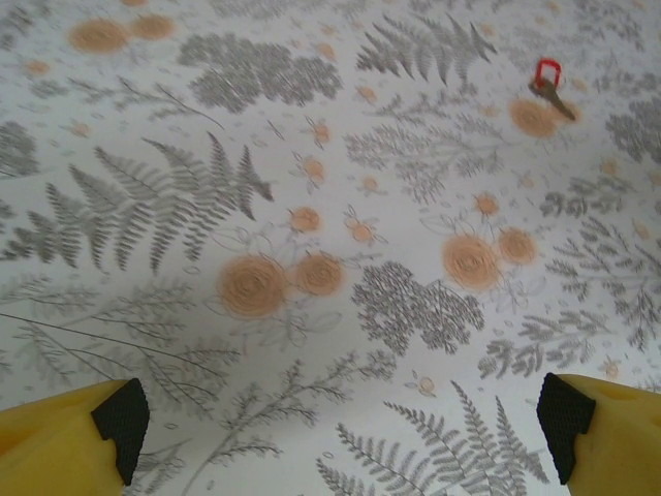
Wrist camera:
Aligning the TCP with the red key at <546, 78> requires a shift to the right.
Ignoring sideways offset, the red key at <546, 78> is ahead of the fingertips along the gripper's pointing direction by 35 cm.
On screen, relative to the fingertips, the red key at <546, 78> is higher.
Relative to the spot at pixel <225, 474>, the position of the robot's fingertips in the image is higher.
